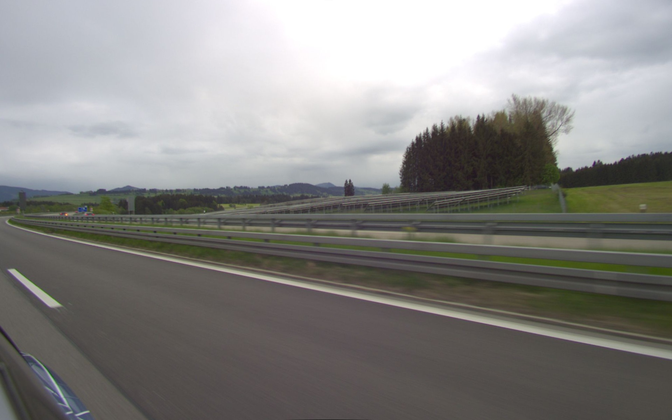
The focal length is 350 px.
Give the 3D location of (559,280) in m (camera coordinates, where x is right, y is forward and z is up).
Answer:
(3.25, 4.97, -0.99)

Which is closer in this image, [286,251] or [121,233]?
[286,251]

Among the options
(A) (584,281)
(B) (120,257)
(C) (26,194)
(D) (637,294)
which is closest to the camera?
(D) (637,294)

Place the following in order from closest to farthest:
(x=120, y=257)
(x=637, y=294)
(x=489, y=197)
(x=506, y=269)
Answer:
(x=637, y=294) < (x=506, y=269) < (x=120, y=257) < (x=489, y=197)

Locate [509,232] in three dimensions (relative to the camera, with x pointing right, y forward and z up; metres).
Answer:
(4.18, 8.19, -0.53)

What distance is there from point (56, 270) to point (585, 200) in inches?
2366

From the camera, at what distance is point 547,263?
19.6 ft

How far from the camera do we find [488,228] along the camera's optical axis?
841 cm

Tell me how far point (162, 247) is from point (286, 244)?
23.3ft

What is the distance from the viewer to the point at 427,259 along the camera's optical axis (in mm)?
6308

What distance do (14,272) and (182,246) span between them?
15.2 feet

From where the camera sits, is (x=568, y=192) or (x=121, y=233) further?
(x=568, y=192)

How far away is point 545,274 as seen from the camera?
5174 mm

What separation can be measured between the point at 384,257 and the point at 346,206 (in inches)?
2449

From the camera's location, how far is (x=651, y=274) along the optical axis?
5.01 m

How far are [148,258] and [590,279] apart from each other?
40.6ft

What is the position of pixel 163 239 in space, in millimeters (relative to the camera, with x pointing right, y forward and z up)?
(-6587, 13797, -1198)

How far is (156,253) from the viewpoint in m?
13.4

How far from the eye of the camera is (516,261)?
6362 millimetres

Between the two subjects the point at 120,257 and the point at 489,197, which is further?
the point at 489,197

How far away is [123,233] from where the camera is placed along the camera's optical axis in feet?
56.7

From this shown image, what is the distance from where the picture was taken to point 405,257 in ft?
21.7

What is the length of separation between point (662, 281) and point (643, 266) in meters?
0.34
